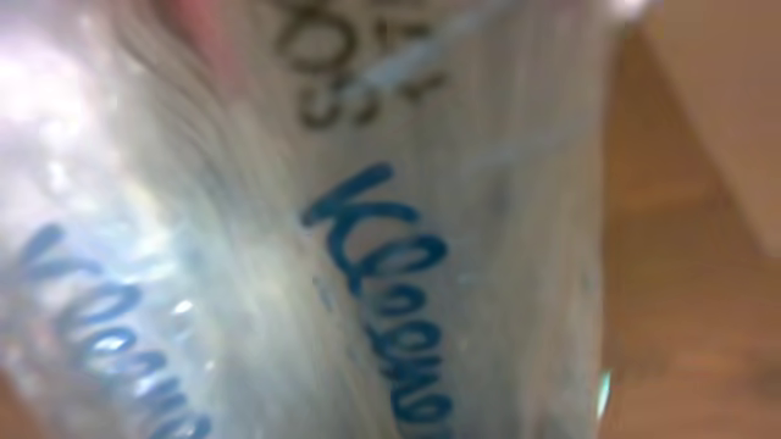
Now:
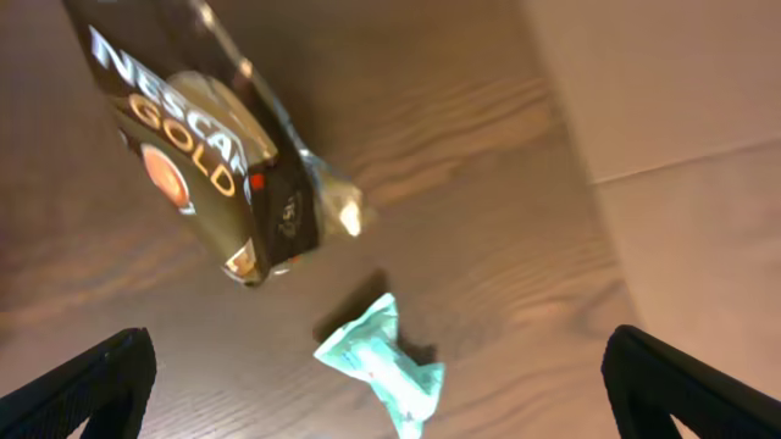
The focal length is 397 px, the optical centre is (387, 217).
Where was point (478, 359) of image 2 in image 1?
[645, 380]
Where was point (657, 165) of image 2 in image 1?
out of view
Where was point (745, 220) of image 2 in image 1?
out of view
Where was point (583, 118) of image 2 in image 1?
[750, 175]
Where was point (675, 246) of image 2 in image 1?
out of view
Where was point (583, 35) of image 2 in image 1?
[744, 103]
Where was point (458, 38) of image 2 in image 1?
[620, 110]
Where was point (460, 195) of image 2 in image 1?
[624, 229]
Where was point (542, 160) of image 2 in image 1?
[706, 210]
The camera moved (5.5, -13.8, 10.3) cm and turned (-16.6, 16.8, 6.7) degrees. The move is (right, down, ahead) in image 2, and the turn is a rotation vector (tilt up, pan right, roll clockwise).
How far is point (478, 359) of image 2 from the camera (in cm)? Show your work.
Match in image 1: (645, 380)
Lens distortion: small
Corrected for the turn = (645, 380) rotated by (16.6, -16.8, -6.7) degrees = (500, 225)
Parallax in y = 225 - 359 = -134 px
Pixels from centre = 225 - 217 = 8 px
Depth = (focal length * move down - pixels from centre * move ahead) / parallax = (397 * (-13.8) - 8 * 10.3) / (-134) = (-5478.6 - 82.4) / (-134) = -5561 / (-134) = 41.5 cm
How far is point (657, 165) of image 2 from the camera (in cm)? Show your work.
Match in image 1: out of view, so can't triangulate
Depth by eye ~ 39.6 cm
